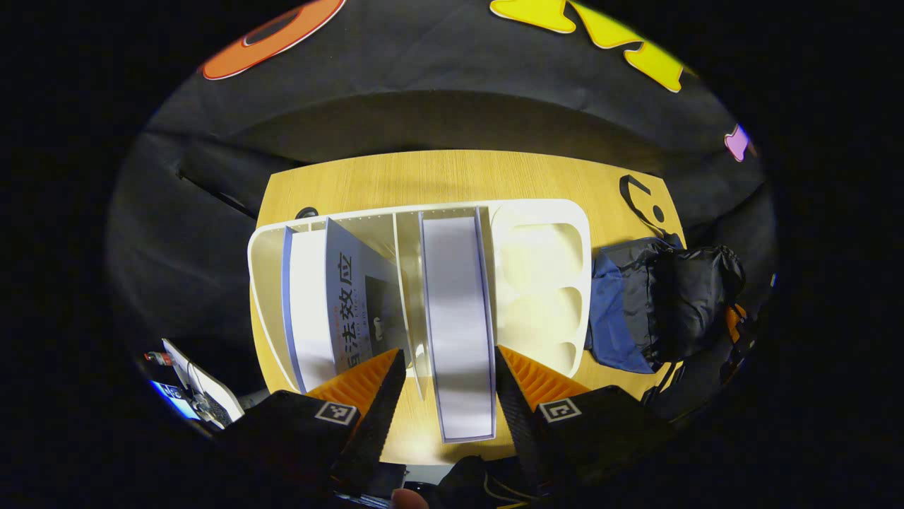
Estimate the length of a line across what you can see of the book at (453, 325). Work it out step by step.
True size ≈ 3.7 cm
Edges: (427, 328), (492, 323)
Size in the image = sqrt((492 - 427)^2 + (328 - 323)^2) = 65 px
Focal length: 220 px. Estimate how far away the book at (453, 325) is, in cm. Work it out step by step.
Depth = focal length * true size / size in the image = 220 * 3.7 / 65 = 12.5 cm
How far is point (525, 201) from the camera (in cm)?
18.3
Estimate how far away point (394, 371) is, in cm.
11.7
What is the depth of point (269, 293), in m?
0.188
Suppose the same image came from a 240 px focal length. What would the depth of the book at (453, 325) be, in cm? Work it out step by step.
Depth = focal length * true size / size in the image = 240 * 3.7 / 65 = 13.7 cm
